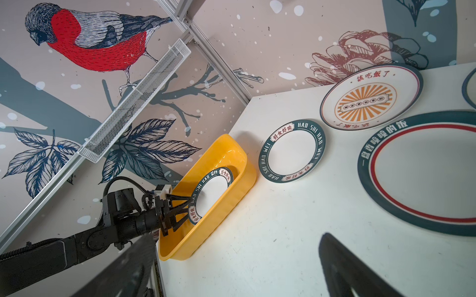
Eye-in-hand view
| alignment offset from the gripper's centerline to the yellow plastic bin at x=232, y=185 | left: 0.01 m, down: 0.18 m |
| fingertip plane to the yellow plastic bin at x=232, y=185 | 0.27 m |
